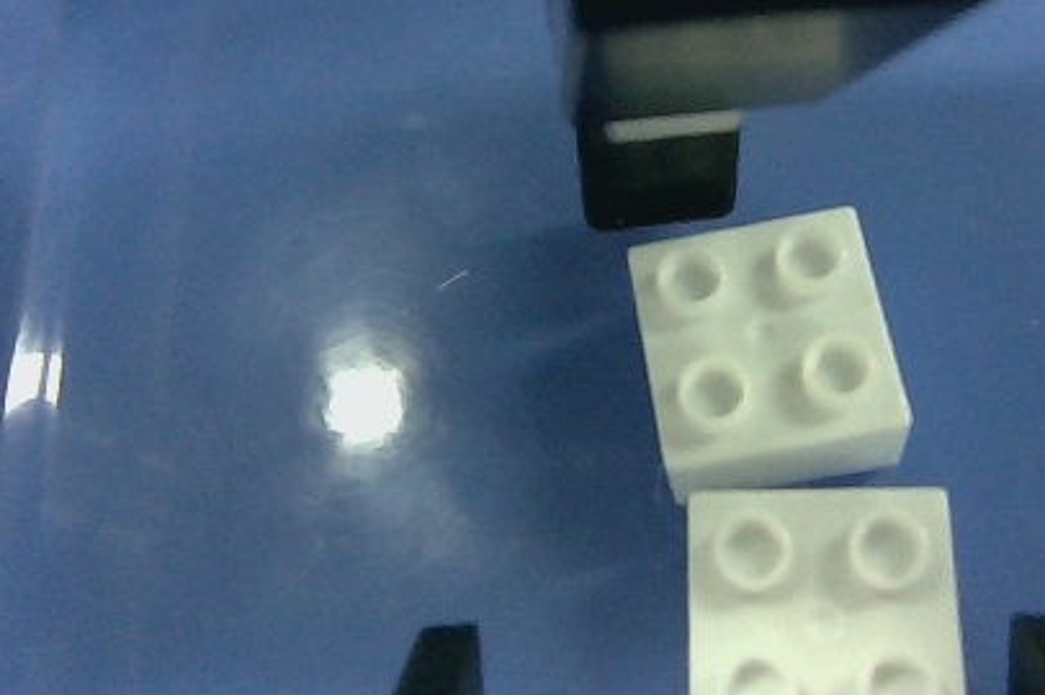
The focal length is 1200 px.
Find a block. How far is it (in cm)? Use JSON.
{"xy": [822, 590], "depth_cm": 14.3}
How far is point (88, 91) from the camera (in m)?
0.213
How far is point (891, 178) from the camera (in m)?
0.189
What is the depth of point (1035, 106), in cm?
19.2
